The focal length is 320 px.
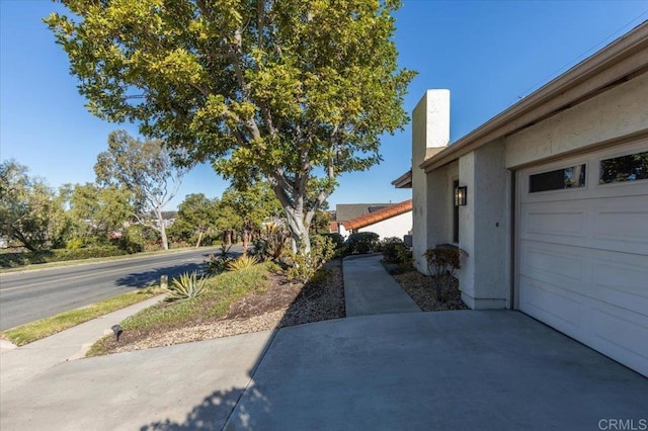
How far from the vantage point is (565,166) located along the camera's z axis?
4.34 metres

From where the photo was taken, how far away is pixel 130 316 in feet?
26.4

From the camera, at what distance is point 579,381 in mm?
3229

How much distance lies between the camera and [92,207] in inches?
1134

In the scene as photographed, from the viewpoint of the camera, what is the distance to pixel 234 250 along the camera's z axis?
29.9 meters

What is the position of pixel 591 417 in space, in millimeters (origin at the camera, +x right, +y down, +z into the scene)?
(2271, 1713, 2693)

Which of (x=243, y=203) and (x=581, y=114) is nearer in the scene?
(x=581, y=114)

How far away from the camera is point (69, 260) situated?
2448cm

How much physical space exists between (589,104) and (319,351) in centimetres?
452

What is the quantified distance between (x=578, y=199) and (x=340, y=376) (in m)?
3.74

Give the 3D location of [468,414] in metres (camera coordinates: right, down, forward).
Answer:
(1.29, 1.78, 2.84)

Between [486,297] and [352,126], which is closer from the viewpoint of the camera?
[486,297]

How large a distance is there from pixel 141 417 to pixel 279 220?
36.9 ft

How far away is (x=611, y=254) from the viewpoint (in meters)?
3.62

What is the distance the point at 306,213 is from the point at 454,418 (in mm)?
7671

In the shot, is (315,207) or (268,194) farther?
(268,194)

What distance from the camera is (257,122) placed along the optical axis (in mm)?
9273

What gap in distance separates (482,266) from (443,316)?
1.11 m

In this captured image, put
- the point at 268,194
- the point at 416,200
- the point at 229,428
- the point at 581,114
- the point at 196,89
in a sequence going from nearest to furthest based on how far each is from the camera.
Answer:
1. the point at 229,428
2. the point at 581,114
3. the point at 196,89
4. the point at 416,200
5. the point at 268,194

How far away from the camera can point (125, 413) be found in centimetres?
354

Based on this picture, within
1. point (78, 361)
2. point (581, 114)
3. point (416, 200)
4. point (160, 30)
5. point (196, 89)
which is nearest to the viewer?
point (581, 114)

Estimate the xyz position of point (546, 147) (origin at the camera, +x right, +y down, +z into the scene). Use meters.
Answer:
(3.10, -0.95, 4.43)

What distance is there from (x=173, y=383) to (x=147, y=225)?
116 feet
